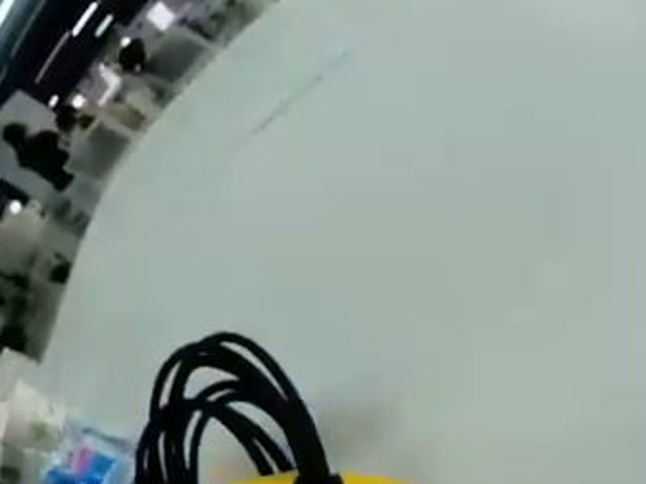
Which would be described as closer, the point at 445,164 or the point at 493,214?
the point at 493,214

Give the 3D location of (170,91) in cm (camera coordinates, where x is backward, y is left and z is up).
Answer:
(-244.4, 99.8, 102.3)

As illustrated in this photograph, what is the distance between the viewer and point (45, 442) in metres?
0.308

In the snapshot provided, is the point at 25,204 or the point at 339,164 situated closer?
the point at 339,164

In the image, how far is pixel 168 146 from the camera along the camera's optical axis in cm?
67.0

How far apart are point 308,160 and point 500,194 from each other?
0.156 metres

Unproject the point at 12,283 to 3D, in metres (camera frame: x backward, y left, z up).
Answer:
(-3.443, 3.342, -0.367)

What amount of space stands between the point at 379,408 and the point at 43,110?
458.1 centimetres

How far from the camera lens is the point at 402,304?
6.51 inches

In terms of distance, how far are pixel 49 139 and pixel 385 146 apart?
3.034 metres

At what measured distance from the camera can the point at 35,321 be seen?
3.418m

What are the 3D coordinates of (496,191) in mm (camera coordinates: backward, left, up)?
(-163, -74, 23)

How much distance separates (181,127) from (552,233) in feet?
2.217

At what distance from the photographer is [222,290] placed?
0.269 meters

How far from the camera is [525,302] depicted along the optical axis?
12.9cm

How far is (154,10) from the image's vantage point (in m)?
2.594

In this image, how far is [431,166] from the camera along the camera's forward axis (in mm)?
198

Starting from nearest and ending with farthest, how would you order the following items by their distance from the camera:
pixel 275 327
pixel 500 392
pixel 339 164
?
pixel 500 392, pixel 275 327, pixel 339 164

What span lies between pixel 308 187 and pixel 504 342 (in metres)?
0.171

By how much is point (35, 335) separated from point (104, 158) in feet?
7.869

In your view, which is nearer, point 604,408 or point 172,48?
point 604,408

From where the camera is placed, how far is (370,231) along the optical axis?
0.666 ft

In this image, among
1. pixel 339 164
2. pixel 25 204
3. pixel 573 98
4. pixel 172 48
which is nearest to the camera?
pixel 573 98
